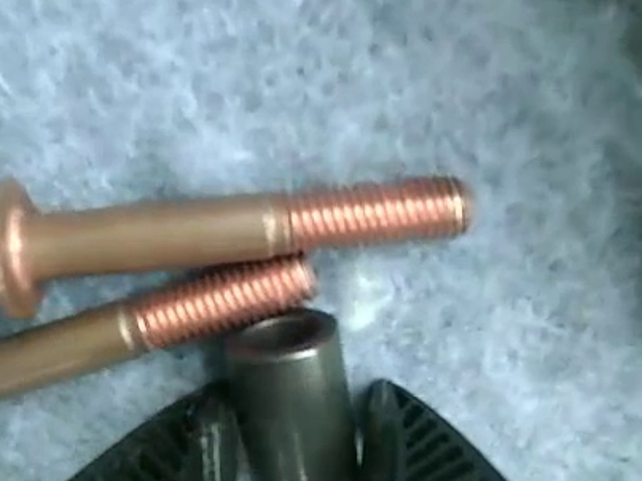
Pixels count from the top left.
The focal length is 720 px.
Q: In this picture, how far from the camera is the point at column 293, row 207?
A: 10.4 centimetres
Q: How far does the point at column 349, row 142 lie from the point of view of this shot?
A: 10.8 centimetres
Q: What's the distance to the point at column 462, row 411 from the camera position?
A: 12.1 centimetres
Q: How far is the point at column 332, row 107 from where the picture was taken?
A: 10.6 centimetres
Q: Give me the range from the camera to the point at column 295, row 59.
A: 10.4 centimetres
